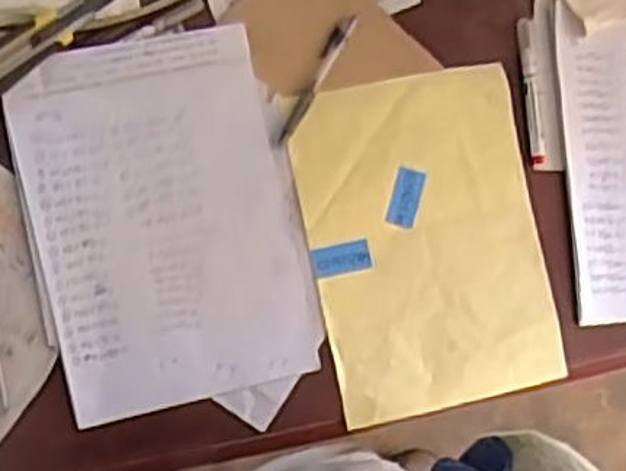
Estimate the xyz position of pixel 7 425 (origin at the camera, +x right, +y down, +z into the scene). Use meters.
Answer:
(-0.247, 0.153, 0.742)

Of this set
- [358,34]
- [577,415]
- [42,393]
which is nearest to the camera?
[42,393]

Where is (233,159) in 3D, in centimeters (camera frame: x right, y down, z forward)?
(-6.9, -6.5, 80.4)

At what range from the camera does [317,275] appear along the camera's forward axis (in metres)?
0.810

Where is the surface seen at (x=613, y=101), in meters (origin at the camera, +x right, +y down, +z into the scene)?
(0.279, -0.124, 0.889)

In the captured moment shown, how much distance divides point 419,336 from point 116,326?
10.33 inches

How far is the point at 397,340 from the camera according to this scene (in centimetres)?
81.9

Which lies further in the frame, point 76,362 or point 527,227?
point 527,227

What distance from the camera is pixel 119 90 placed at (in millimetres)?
779

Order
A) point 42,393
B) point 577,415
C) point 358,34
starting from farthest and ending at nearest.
point 577,415, point 358,34, point 42,393

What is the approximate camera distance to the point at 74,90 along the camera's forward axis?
770 millimetres

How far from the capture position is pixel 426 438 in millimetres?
1367

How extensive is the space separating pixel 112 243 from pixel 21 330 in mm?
103

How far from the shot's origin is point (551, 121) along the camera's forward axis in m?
0.865

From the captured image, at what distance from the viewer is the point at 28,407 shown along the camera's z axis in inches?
29.40

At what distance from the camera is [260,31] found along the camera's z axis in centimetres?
81.5

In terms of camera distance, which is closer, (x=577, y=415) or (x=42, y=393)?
(x=42, y=393)

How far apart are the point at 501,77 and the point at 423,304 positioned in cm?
21.5

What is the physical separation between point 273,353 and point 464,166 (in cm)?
23.7

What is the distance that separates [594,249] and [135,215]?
1.353ft

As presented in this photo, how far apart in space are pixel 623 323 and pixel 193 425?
0.401 meters

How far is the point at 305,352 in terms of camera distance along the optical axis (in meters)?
0.797
